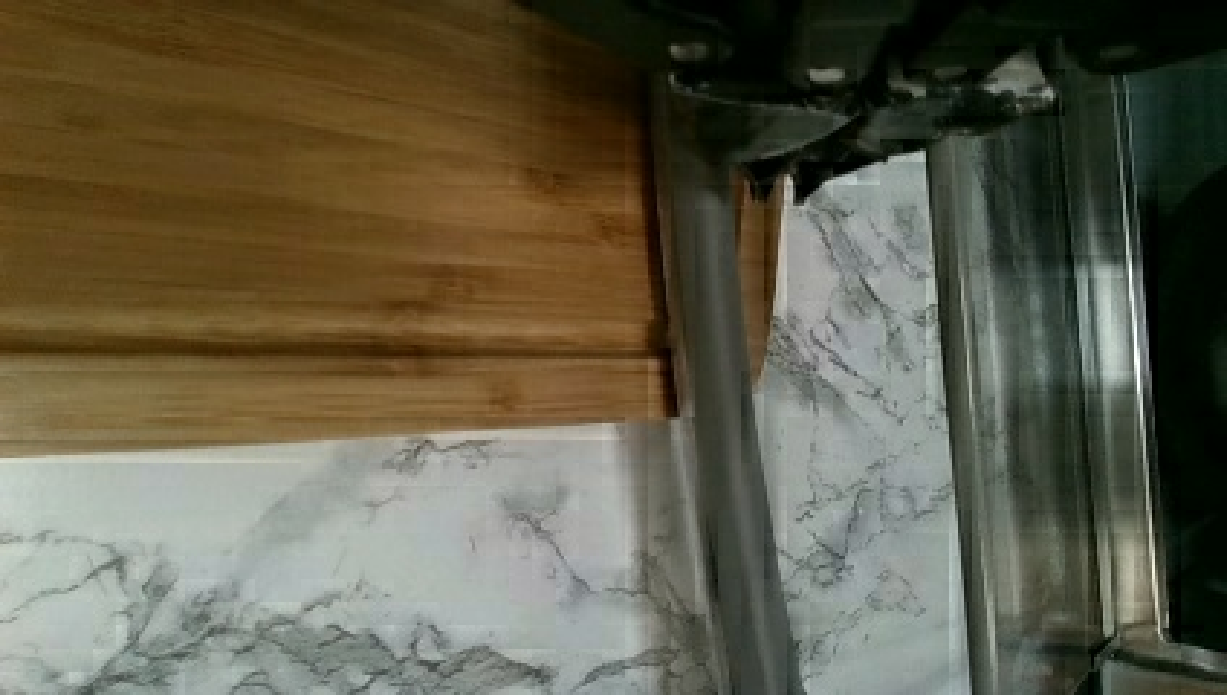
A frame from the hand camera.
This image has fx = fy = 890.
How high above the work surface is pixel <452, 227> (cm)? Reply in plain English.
It's 1.9 cm up.
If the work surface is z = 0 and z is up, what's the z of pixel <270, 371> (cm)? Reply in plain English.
Its height is 1.8 cm.
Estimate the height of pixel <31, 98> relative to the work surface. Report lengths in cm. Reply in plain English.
It's 1.9 cm up.
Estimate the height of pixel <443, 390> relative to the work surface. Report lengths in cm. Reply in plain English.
It's 1.9 cm up.
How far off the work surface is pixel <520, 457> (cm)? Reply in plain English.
It's 0.0 cm up.
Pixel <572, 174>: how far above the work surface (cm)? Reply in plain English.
Its height is 1.9 cm.
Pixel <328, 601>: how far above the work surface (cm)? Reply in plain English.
It's 0.0 cm up.
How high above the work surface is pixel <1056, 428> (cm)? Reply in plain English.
Its height is 2.5 cm.
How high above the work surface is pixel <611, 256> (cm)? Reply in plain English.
Its height is 1.9 cm.
